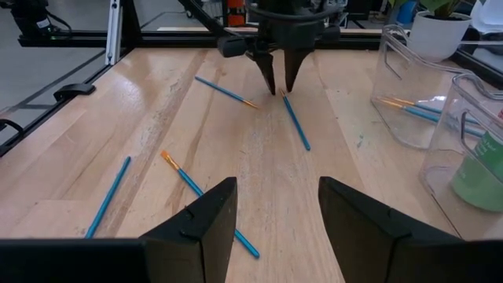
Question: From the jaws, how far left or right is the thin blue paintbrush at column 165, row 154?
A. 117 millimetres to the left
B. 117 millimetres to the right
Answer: A

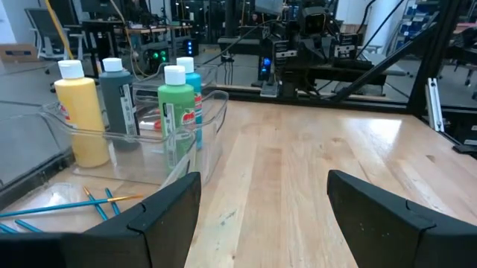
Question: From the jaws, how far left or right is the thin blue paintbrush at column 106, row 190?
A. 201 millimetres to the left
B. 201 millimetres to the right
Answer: A

